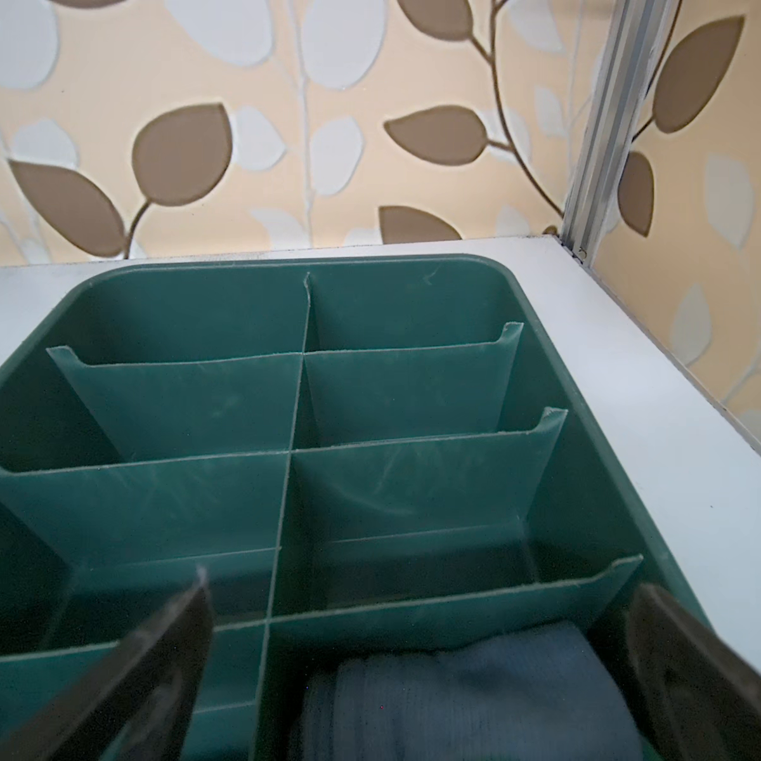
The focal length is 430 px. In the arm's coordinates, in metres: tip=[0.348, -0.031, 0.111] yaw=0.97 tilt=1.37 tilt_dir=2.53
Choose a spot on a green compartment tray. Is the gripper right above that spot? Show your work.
Green compartment tray: pixel (326, 429)
Where the gripper would land: (409, 689)
Offset right in the picture ~ -0.045 m
Offset up in the picture ~ 0.126 m
Picture right, in the arm's axes = (cos(yaw), sin(yaw)) = (cos(0.97), sin(0.97)) = (0.565, 0.825)
Picture up, in the arm's axes = (-sin(yaw), cos(yaw)) = (-0.825, 0.565)
Move = offset right * picture right + offset up * picture up = -0.045 * (0.565, 0.825) + 0.126 * (-0.825, 0.565) = (-0.129, 0.034) m
Target = tip + move = (0.348, -0.031) + (-0.129, 0.034) = (0.219, 0.003) m
Distance to move = sqrt((-0.129)**2 + 0.034**2) = 0.133 m
Lined up (within 0.02 m)? 0.133 >= 0.02, so no
